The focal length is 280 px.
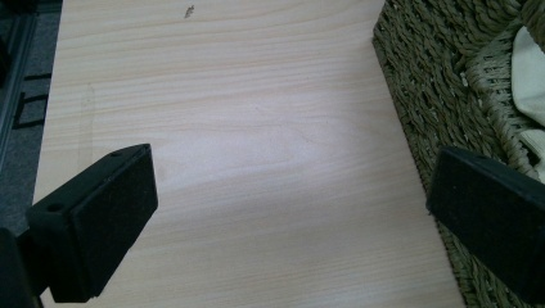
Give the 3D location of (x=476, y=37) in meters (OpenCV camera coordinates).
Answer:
(0.096, -0.054, 0.128)

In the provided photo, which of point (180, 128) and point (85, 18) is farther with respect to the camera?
point (85, 18)

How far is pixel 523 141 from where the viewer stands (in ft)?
0.597

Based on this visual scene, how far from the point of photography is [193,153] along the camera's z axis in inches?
7.66

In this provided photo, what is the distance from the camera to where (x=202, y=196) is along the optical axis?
7.21 inches

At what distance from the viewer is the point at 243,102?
211 millimetres

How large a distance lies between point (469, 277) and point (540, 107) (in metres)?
0.130

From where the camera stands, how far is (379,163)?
19.4 centimetres

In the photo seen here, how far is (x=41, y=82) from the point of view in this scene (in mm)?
967

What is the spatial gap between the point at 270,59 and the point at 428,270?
185 millimetres

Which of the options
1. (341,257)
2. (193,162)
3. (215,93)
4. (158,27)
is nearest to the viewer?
(341,257)

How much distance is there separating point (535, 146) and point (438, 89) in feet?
0.267

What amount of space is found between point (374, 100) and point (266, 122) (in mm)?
85

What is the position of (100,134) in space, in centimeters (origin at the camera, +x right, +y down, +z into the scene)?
(-12.2, -1.4, 19.9)

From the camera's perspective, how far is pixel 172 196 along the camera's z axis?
183 millimetres

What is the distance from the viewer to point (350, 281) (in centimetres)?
16.5

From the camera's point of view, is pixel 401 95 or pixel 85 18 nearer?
pixel 401 95

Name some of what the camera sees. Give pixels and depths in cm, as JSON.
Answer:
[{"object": "table", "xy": [246, 128], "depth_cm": 20.2}, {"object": "basket", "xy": [426, 96], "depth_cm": 17.3}, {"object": "cream sock", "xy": [530, 77], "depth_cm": 20.4}]
